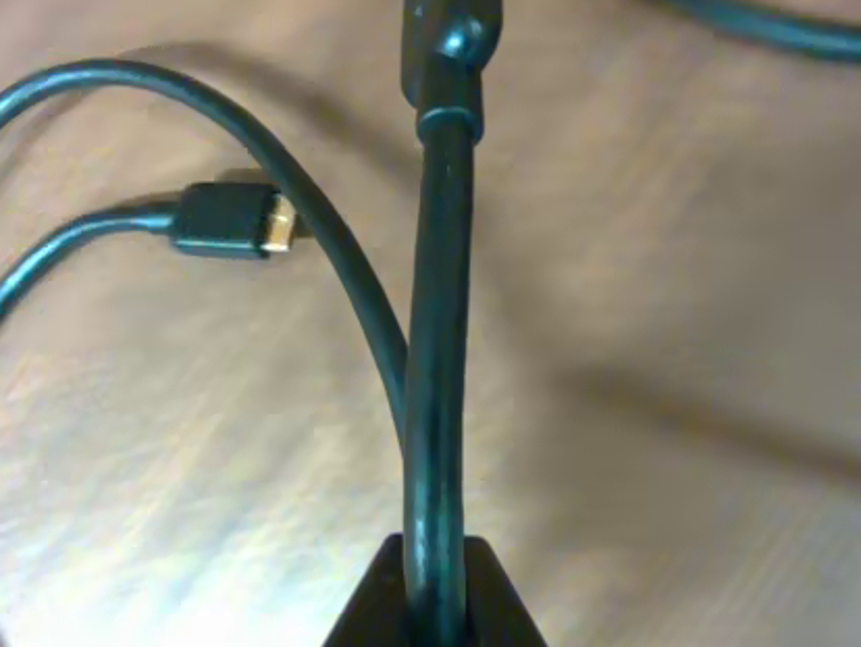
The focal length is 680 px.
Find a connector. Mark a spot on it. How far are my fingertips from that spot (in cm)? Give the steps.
Where the fingertips would meet: pixel (438, 569), depth ≈ 9.5 cm
Connector: pixel (236, 221), depth ≈ 14.5 cm
Ahead = object depth − fingertip depth = 14.5 − 9.5 = 5.0 cm
Right of the fingertips ≈ -4.4 cm
Down from the fingertips ≈ -5.6 cm
Straight-line distance = √(ahead² + right² + down²) = √(5.0² + (-4.4)² + (-5.6)²) = 8.7 cm
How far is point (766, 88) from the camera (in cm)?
11.9
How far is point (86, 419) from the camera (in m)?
0.154
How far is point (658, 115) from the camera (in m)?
0.124
